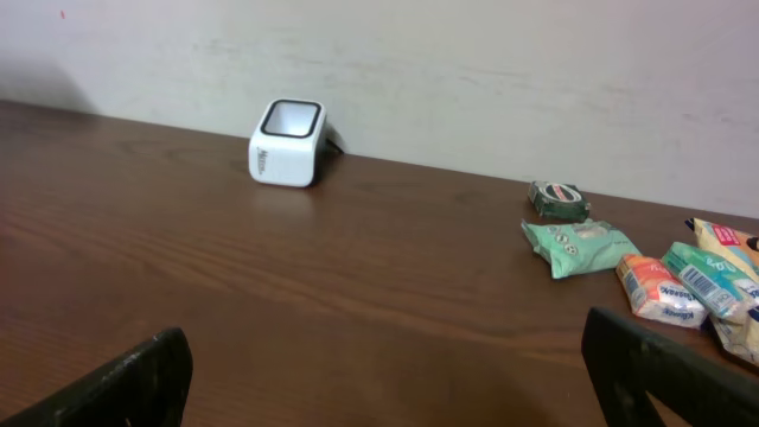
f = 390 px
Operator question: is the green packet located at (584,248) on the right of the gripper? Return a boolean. True
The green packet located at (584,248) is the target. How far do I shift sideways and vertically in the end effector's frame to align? 0.212 m right and 0.127 m down
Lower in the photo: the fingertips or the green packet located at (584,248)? The fingertips
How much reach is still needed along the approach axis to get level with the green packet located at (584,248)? Approx. 0.272 m
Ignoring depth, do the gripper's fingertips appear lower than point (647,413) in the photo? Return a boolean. False
